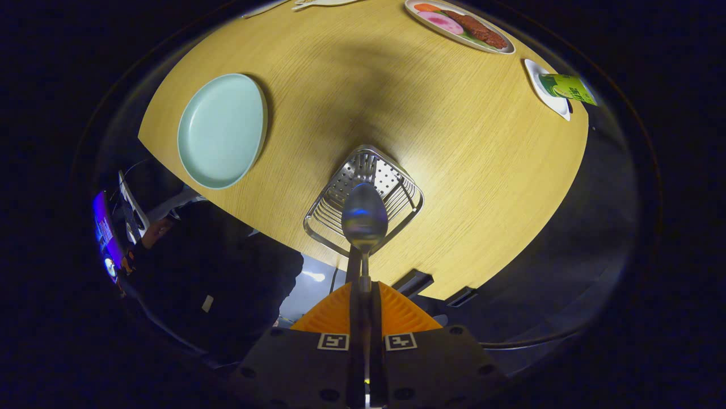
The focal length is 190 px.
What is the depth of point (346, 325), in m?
0.081
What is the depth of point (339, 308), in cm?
10.0
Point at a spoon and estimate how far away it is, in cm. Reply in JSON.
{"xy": [364, 209], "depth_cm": 15.3}
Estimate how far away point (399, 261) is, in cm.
30.8
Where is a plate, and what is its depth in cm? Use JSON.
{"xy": [215, 162], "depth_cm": 22.0}
